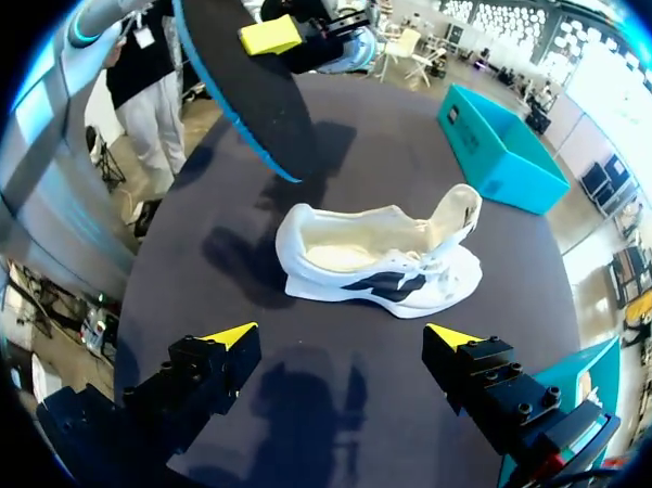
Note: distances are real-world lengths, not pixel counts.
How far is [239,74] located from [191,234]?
307mm

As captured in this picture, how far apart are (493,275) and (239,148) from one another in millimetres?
571

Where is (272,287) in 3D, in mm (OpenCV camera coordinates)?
(-72, 59, 300)

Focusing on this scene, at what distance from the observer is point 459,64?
3750 millimetres

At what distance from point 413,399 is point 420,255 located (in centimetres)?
19.5

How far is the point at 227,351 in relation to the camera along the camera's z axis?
0.08 meters

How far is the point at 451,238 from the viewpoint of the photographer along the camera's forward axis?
6.62 inches

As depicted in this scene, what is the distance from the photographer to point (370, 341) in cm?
27.3

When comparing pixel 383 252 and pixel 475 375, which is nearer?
pixel 475 375

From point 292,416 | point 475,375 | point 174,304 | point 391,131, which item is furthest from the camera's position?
point 391,131

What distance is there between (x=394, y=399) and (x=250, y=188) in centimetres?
40.1

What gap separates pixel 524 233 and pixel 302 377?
0.56 m

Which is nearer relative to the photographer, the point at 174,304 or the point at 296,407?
the point at 296,407

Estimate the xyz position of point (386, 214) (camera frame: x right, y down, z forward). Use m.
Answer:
(0.065, -0.032, 0.240)

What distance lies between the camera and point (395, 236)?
0.27 meters

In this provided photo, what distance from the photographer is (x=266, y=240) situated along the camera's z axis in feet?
1.10

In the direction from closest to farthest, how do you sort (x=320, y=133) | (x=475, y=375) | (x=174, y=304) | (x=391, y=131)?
(x=475, y=375) → (x=174, y=304) → (x=320, y=133) → (x=391, y=131)

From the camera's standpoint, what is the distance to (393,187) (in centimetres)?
41.2

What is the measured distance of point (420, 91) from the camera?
101.58 inches

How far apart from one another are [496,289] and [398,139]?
1.338ft

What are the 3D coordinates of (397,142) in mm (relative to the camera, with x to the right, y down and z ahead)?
(169, -246, 494)

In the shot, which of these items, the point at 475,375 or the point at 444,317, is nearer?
the point at 475,375

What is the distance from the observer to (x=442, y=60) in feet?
9.53
